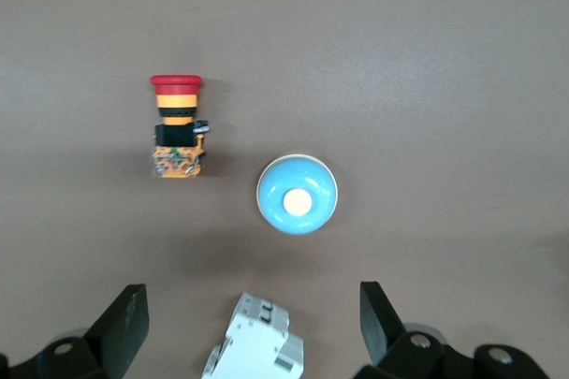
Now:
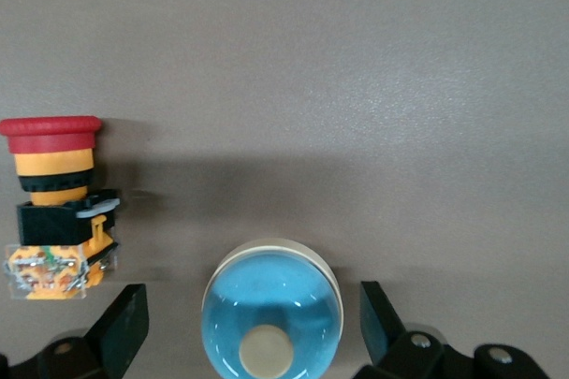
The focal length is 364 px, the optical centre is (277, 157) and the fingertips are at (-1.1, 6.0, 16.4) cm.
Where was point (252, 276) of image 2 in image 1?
[290, 167]
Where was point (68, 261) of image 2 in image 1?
[186, 157]
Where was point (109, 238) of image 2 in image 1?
[202, 148]
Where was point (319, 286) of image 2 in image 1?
[326, 176]
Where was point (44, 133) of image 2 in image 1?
[175, 83]
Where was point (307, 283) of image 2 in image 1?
[320, 173]
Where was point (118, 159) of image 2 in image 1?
[208, 103]
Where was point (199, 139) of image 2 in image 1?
[257, 93]
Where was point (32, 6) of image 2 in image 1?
[157, 8]
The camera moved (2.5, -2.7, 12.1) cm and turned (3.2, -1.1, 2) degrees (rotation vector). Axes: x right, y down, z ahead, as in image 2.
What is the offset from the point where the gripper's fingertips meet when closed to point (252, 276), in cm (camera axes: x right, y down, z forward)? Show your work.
Same point in image 1: (290, 167)
Lens distortion: small
Corrected for the turn = (290, 167) rotated by (-3.2, 1.1, -2) degrees = (298, 187)
Parallax in y = 187 - 276 = -89 px
Pixels from centre = 187 - 157 = 30 px
Depth = (focal length * move down - pixels from centre * move ahead) / parallax = (364 * (-2.7) - 30 * 12.1) / (-89) = (-982.8 - 363) / (-89) = -1345.8 / (-89) = 15.1 cm
Right of the camera = (x - centre x) * depth / focal length = (252 - 277) * 15.1 / 364 = -1.0 cm
Down from the camera = (y - centre y) * depth / focal length = (276 - 157) * 15.1 / 364 = 4.9 cm
Offset = (right, down, depth) - fingertips = (-1.0, 4.9, 15.1) - (-1.1, 6.0, 16.4) = (0.1, -1.1, -1.3) cm
Between the fingers? maybe
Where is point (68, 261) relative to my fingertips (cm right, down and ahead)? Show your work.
Same point in image 1: (186, 157)
Lens distortion: small
Corrected for the turn = (186, 157) rotated by (-3.2, 1.1, -2) degrees = (194, 180)
Parallax in x = 194 - 68 = 126 px
Pixels from centre = 194 - 277 = -83 px
Depth = (focal length * move right - pixels from centre * move ahead) / parallax = (364 * 2.5 - (-83) * 12.1) / 126 = (910 - (-1004.3)) / 126 = 1914.3 / 126 = 15.2 cm
Right of the camera = (x - centre x) * depth / focal length = (68 - 277) * 15.2 / 364 = -8.7 cm
Down from the camera = (y - centre y) * depth / focal length = (261 - 157) * 15.2 / 364 = 4.3 cm
Offset = (right, down, depth) - fingertips = (-8.7, 4.3, 15.2) - (-1.1, 6.0, 16.4) = (-7.6, -1.7, -1.2) cm
Between the fingers? no
